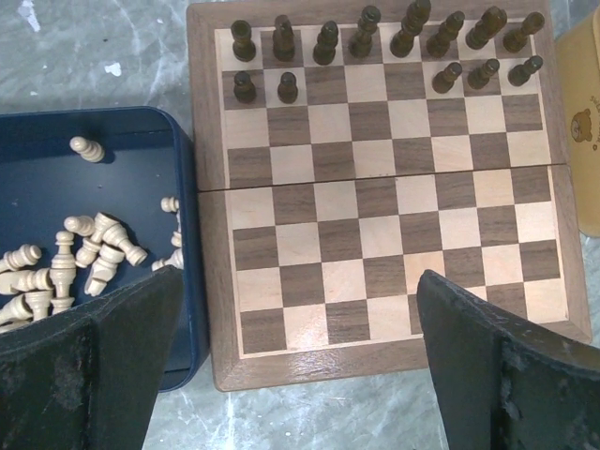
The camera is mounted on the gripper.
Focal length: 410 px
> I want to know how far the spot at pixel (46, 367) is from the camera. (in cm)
About 7.6 cm.
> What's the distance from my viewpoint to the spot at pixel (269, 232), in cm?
About 29.5 cm.
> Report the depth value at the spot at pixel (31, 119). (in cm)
About 26.9 cm.
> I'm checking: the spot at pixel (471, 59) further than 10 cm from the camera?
Yep.
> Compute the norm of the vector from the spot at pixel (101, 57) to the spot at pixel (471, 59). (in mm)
About 292 mm.
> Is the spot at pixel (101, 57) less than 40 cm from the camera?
Yep.
